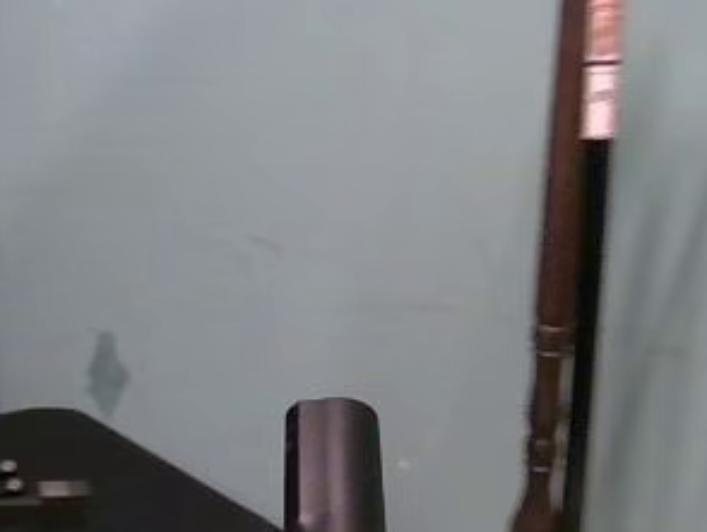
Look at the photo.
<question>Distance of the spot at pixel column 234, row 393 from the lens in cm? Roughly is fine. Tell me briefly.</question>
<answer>It's about 63 centimetres away.</answer>
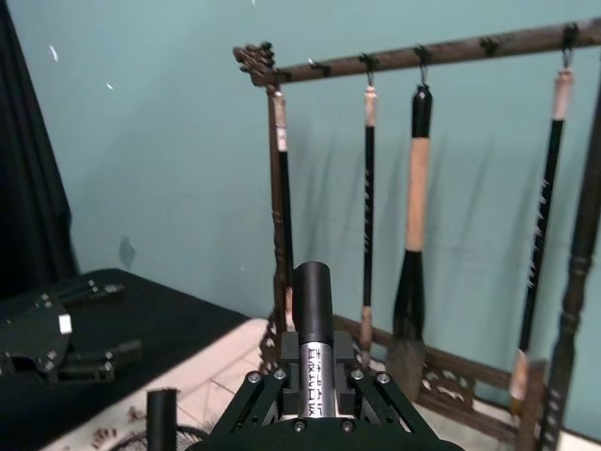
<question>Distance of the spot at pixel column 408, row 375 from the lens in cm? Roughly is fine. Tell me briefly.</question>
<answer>It's about 31 centimetres away.</answer>
